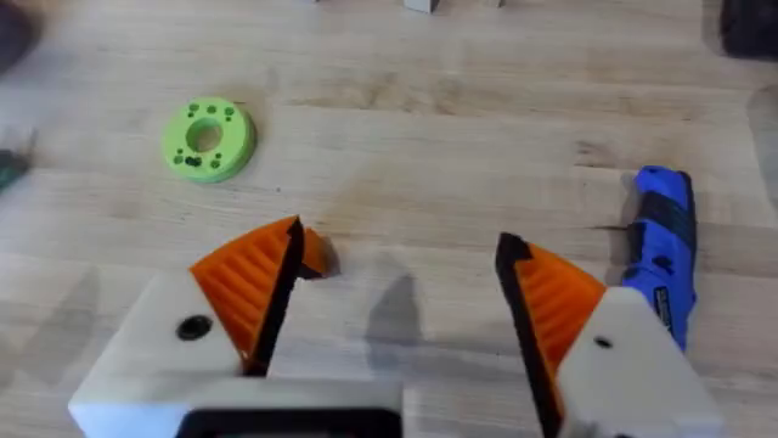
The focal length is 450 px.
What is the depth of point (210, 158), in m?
0.434
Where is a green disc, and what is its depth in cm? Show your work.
Position in the image: (209, 132)
Endpoints: (163, 139), (253, 139)
Size in pixels = 253 - 163 = 90 px
Physical size ~ 9.1 cm
Depth = focal length * physical size / size in pixels = 450 * 9.1 / 90 = 45.5 cm
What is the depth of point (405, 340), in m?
0.394
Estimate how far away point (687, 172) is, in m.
0.414
